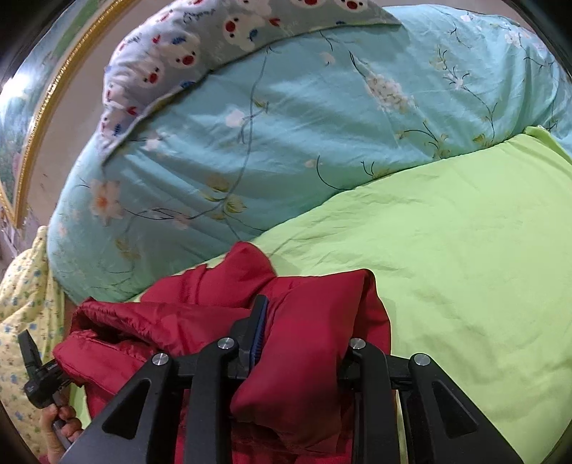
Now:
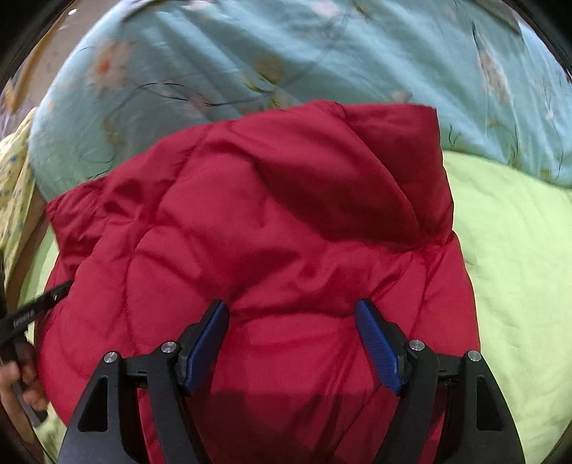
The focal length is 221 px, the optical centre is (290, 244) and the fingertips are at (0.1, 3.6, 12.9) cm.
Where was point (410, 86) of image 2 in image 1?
[317, 151]
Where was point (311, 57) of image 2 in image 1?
[239, 164]
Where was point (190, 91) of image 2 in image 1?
[172, 212]
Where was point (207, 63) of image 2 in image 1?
[176, 190]
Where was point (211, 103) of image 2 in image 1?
[190, 217]
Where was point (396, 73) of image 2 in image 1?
[302, 146]
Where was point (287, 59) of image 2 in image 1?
[225, 173]
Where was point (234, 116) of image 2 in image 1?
[208, 221]
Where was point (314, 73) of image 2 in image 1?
[246, 175]
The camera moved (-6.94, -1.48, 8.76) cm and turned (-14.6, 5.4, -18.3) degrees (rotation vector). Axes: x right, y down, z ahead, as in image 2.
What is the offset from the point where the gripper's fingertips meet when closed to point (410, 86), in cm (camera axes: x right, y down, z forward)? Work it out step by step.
In image 1: (317, 151)
Lens distortion: too large to triangulate
Depth ~ 17.0 cm
Right of the camera ~ 13.3 cm
Down from the camera ~ -17.4 cm
From the fingertips = (right, down, depth) - fingertips = (13.3, -17.4, 17.0) - (0.1, 3.6, 12.9) = (13.2, -21.0, 4.1) cm
Between the fingers? no
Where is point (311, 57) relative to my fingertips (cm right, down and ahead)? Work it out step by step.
In image 1: (239, 164)
Lens distortion: too large to triangulate
Depth ~ 16.6 cm
Right of the camera ~ 2.2 cm
Down from the camera ~ -19.3 cm
From the fingertips = (right, down, depth) - fingertips = (2.2, -19.3, 16.6) - (0.1, 3.6, 12.9) = (2.1, -22.9, 3.7) cm
Between the fingers? no
